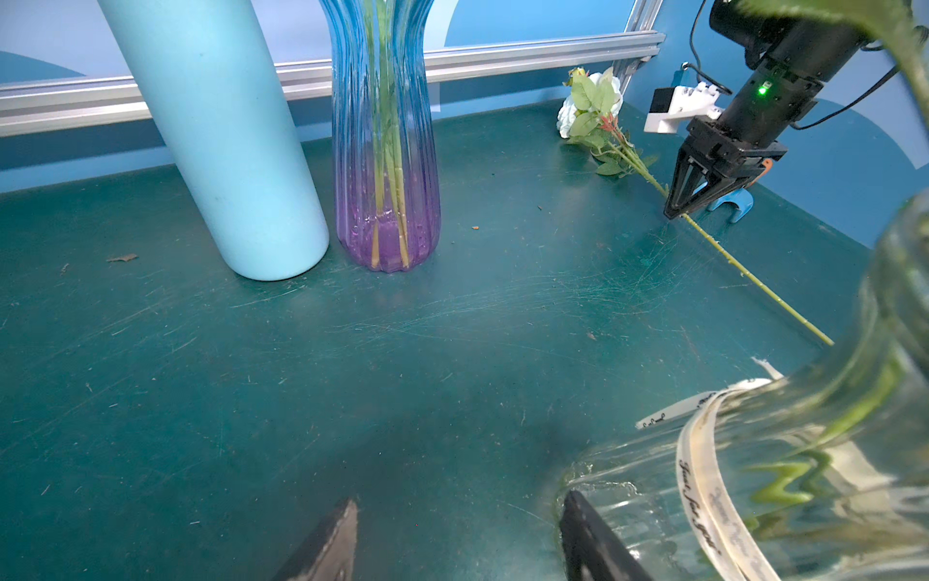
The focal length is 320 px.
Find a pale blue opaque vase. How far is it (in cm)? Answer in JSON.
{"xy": [191, 45], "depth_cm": 17.4}
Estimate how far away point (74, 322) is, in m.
0.259
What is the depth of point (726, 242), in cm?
40.8
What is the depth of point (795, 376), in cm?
11.2
